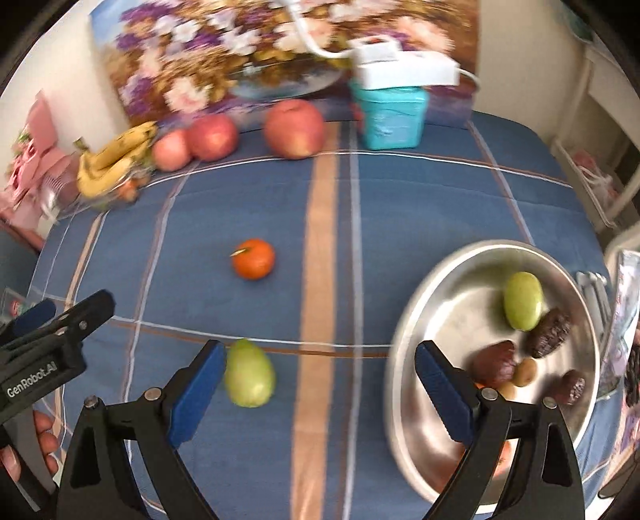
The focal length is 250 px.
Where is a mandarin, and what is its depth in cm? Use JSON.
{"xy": [253, 258], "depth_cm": 20.7}
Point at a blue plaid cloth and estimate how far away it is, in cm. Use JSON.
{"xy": [360, 200], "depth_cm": 24.0}
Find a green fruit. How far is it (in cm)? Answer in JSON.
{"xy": [250, 374], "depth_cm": 16.1}
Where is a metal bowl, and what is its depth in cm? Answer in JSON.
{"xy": [400, 360], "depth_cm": 15.3}
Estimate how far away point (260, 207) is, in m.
0.257
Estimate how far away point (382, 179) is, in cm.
25.1
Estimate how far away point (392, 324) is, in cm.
19.3
